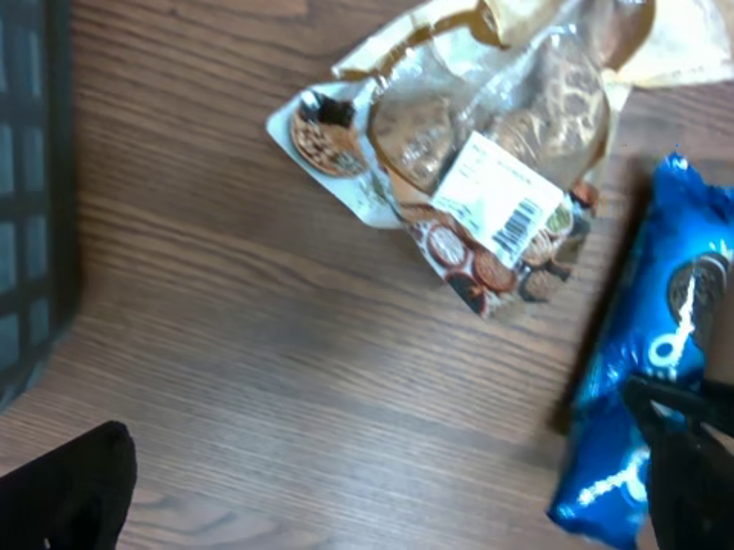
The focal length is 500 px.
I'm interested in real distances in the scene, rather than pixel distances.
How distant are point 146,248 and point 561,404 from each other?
24.5 cm

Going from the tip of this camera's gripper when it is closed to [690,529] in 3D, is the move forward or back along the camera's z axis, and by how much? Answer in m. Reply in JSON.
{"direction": "back", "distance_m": 0.019}

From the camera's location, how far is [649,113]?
24.4 cm

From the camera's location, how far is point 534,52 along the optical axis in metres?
0.212

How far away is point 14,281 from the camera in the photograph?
0.659 ft

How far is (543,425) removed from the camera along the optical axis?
0.282 m

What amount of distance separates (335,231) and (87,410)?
17.8 centimetres

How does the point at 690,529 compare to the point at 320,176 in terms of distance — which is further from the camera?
the point at 320,176

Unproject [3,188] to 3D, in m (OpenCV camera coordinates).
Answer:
(-0.135, -0.032, 0.188)

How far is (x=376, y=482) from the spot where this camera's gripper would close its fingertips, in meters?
0.217

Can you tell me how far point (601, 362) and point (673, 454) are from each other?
0.174 m

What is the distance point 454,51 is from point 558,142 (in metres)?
0.061

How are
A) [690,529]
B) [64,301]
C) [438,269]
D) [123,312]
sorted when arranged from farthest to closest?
1. [123,312]
2. [64,301]
3. [438,269]
4. [690,529]

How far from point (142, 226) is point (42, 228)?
53mm

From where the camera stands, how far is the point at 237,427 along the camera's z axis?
0.289m

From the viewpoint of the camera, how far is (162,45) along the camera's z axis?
24.5cm

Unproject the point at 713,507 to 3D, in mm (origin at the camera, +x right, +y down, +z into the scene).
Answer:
(51, 34, 70)

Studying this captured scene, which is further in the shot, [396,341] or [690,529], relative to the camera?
[396,341]

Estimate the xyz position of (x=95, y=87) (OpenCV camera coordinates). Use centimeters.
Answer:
(-13.5, -9.3, 25.1)

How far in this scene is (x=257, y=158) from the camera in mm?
255

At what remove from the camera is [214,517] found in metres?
0.302

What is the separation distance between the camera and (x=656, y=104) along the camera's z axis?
0.795ft

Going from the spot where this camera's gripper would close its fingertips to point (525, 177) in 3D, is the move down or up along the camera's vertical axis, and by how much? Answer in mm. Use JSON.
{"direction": "up", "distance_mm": 74}

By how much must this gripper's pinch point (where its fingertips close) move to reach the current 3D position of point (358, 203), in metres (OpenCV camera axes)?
(-0.006, -0.066, 0.131)

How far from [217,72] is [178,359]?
15.5 cm

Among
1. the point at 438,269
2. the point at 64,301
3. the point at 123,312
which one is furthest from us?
the point at 123,312

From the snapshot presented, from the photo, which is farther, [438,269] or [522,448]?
[522,448]
